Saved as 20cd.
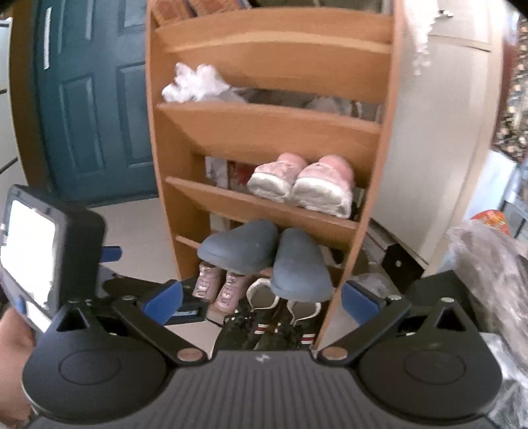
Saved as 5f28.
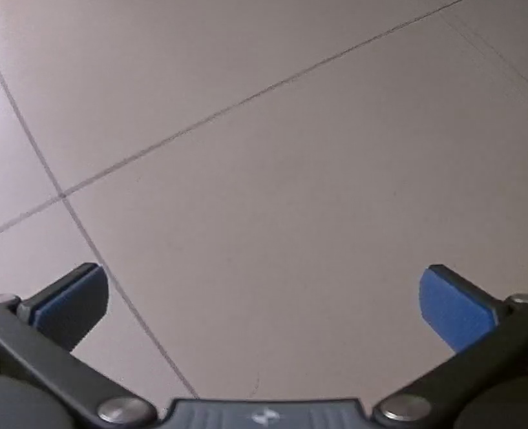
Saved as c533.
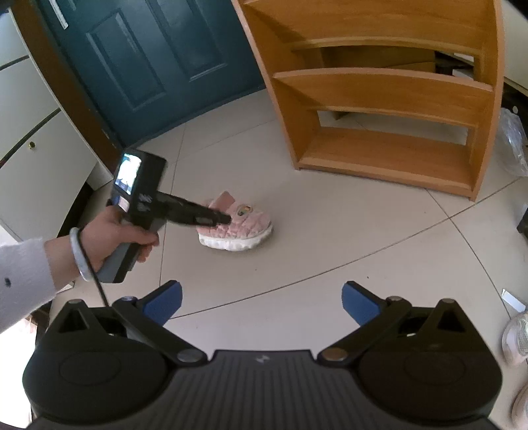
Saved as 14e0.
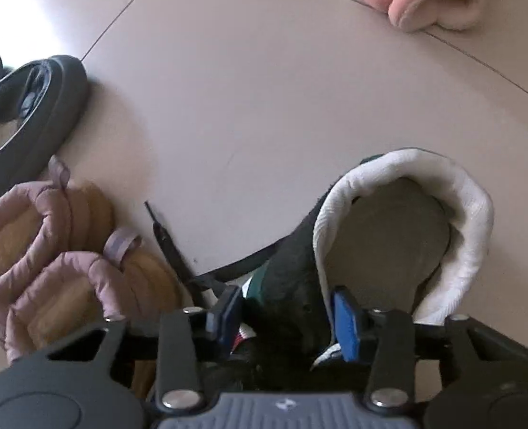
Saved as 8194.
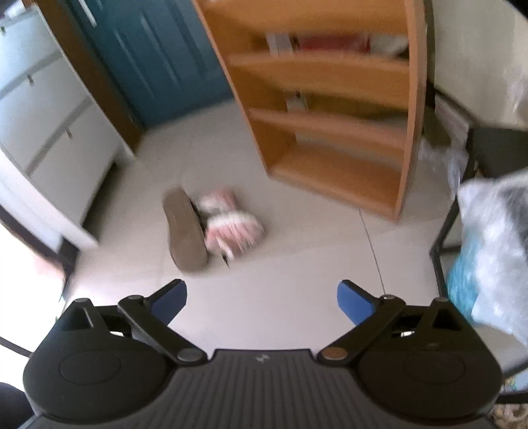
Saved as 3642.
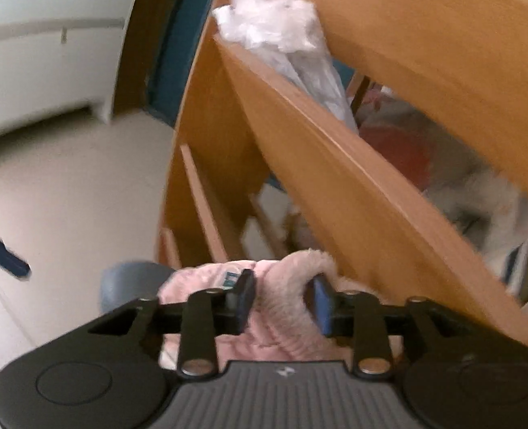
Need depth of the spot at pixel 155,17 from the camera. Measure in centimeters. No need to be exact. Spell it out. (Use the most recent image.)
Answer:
ninety-nine centimetres
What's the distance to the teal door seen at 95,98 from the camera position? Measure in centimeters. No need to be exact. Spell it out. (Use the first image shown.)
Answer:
eighty-five centimetres
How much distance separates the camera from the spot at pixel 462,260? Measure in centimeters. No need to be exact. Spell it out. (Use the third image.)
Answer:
twenty-nine centimetres
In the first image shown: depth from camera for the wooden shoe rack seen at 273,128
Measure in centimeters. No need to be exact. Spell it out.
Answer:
thirty-five centimetres
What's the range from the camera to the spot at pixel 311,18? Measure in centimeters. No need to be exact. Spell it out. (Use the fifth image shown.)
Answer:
thirty-three centimetres
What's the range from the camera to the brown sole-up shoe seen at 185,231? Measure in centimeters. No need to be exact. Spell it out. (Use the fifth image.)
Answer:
sixty-five centimetres
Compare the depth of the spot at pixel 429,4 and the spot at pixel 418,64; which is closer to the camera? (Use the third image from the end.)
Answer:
the spot at pixel 429,4
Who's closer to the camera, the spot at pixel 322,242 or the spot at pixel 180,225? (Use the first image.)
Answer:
the spot at pixel 322,242
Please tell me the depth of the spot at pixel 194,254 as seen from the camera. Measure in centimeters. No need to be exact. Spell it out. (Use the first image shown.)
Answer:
sixty-six centimetres
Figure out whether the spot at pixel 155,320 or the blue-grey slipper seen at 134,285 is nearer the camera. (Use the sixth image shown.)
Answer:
the spot at pixel 155,320
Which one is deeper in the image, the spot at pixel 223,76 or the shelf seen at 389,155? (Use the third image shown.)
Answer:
the spot at pixel 223,76
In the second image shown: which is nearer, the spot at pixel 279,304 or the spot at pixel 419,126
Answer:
the spot at pixel 279,304
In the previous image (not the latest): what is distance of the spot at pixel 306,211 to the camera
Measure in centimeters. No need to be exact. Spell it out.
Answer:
sixty-six centimetres
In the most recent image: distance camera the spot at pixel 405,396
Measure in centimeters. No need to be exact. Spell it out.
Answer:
five centimetres
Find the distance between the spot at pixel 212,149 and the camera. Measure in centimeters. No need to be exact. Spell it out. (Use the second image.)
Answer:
forty-three centimetres
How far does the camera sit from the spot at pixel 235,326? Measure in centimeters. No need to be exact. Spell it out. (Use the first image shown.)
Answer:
fifty-six centimetres
